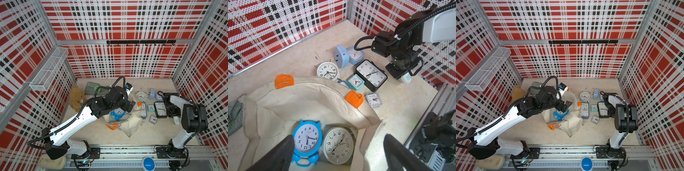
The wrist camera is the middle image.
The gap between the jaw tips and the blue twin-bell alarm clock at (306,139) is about 304 millimeters.
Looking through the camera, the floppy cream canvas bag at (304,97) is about 271 millimeters away.
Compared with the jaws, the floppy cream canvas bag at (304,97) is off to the left.
